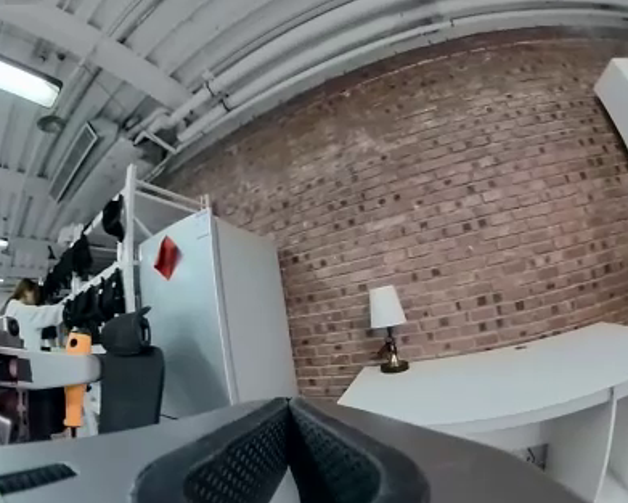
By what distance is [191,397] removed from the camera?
0.810 meters

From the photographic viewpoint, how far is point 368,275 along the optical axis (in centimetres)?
127.9

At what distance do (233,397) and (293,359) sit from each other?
0.541m

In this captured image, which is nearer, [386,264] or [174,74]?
[386,264]

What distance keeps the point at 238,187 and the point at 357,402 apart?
61.92 inches

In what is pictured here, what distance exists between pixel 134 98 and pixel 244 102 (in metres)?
1.076

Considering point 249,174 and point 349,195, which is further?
point 249,174

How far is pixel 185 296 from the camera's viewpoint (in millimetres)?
897

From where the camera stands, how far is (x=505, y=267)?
104.2cm

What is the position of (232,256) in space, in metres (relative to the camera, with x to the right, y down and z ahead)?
(-0.347, 0.017, 1.003)

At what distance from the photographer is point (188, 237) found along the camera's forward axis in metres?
0.940

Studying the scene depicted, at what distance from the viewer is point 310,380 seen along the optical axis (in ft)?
4.222

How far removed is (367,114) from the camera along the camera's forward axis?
1456mm

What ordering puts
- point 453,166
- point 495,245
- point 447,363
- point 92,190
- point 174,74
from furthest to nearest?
point 92,190
point 174,74
point 453,166
point 495,245
point 447,363

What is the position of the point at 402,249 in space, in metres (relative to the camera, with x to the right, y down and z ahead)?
(0.454, -0.012, 1.241)

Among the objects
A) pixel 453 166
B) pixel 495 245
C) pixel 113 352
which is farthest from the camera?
pixel 453 166

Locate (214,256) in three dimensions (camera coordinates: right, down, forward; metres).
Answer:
(-0.379, 0.014, 0.886)

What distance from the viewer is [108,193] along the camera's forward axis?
7.125 ft

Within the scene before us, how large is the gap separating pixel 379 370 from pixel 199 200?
5.496 feet

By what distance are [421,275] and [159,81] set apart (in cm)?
226.4

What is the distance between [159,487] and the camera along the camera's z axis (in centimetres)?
3.4

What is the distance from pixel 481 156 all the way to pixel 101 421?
2178mm

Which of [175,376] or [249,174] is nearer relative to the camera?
[175,376]
